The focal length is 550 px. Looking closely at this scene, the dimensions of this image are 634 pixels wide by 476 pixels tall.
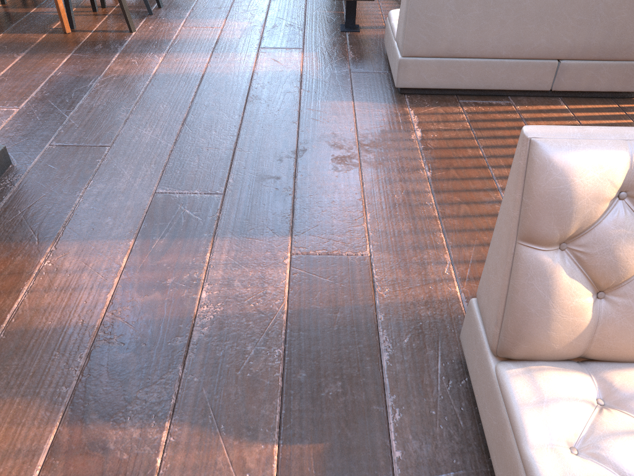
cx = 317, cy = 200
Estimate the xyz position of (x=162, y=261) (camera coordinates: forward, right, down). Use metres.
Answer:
(2.16, -0.61, 0.24)

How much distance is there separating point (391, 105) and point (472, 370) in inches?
76.3

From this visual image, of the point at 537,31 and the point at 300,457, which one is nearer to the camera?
the point at 300,457

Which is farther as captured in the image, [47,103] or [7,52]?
[7,52]

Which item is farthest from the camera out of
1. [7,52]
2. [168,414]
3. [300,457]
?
[7,52]

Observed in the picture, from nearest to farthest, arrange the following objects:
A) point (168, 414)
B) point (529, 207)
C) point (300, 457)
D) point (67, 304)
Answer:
point (529, 207) < point (300, 457) < point (168, 414) < point (67, 304)

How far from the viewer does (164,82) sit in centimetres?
347

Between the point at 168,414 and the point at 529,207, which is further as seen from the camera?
the point at 168,414

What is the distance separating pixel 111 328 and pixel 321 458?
2.80 feet

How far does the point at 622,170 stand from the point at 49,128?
277cm

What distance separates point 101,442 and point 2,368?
460 mm

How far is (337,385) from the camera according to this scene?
1.72 meters

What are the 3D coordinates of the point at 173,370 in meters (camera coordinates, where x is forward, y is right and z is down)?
(1.75, -0.46, 0.54)

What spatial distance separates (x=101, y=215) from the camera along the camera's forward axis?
238 centimetres

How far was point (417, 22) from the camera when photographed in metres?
3.11

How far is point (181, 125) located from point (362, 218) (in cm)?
124

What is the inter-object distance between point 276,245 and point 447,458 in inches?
40.7

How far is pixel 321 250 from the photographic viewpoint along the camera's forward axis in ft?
7.30

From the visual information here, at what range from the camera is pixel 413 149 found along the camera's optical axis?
2868mm

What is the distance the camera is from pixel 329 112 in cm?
319

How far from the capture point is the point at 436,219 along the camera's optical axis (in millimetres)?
2403

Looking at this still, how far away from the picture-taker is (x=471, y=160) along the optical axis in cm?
279

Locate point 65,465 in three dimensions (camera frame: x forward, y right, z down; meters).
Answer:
(1.50, -0.69, 0.72)
